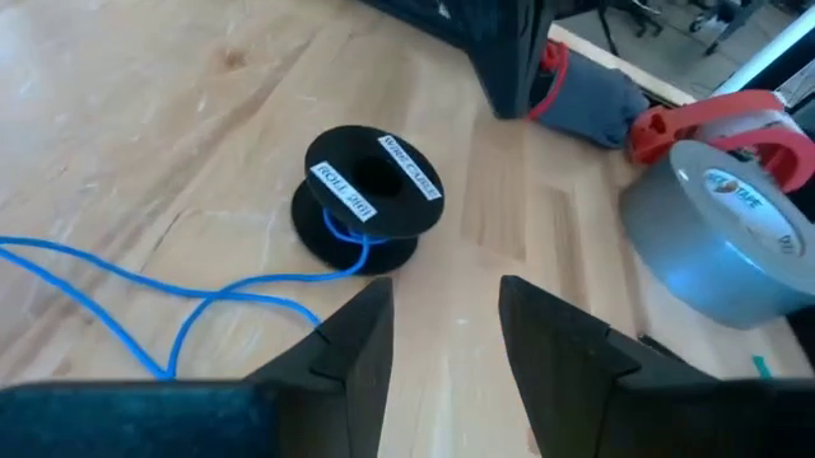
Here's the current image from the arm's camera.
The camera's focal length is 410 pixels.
If the goal is to get the grey tape roll farther from the photo's vertical midline, should I tap its right or left side?
1) left 2) right
1

If the grey tape roll were pushed a little toward the right edge of the frame, would it get farther from the centre?
1) no 2) yes
2

